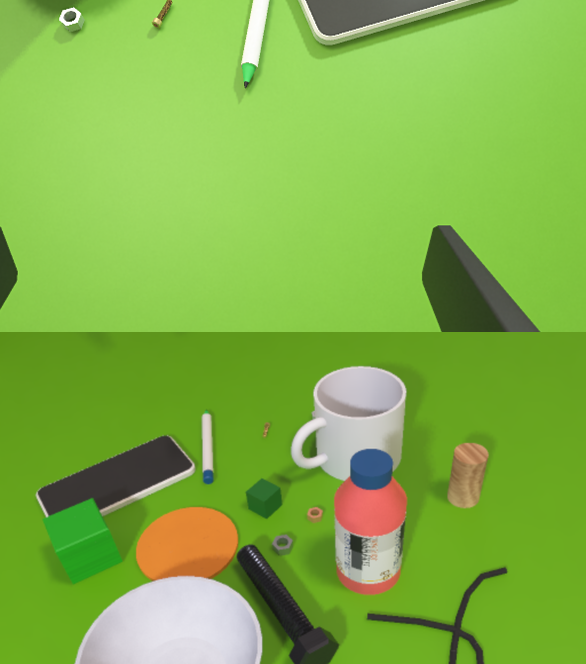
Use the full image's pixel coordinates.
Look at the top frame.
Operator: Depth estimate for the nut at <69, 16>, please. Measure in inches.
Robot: 11.5
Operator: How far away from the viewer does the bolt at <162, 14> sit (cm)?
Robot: 29.3
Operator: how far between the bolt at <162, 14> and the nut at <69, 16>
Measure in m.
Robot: 0.063
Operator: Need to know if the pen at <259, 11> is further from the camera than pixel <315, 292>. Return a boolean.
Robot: true
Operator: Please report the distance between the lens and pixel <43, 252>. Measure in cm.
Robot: 23.7
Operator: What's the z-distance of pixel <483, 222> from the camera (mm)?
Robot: 258
